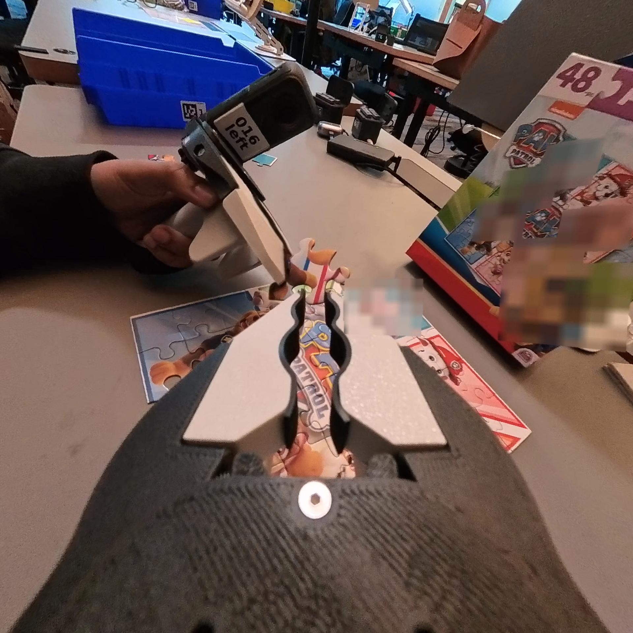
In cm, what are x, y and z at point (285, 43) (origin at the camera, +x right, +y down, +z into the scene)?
(-40.2, -355.5, 346.0)

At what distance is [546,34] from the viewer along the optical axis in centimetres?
29.2

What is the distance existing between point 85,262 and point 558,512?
0.434 m

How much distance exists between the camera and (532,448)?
0.218 m

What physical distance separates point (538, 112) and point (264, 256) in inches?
11.42

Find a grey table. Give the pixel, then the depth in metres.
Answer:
(68, 342), 0.196 metres

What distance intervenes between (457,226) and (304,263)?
0.716 feet

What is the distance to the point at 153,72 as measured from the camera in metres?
0.400

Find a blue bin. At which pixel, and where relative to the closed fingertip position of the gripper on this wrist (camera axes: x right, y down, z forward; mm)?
(154, 78), offset (-248, -349, 254)

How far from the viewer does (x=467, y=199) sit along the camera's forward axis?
0.287 metres

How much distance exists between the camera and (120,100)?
40.9 cm

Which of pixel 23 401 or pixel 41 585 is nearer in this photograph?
pixel 41 585

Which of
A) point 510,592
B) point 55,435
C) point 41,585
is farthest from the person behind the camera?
point 55,435

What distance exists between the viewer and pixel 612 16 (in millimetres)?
256

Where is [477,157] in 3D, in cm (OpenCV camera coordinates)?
(97.3, -96.1, 160.5)

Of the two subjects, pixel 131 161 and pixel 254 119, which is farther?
pixel 254 119

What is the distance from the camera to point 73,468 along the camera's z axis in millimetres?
152

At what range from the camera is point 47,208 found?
0.200 meters

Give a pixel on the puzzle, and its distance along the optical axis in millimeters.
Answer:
[192,335], 220 millimeters

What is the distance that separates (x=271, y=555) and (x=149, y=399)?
177 millimetres
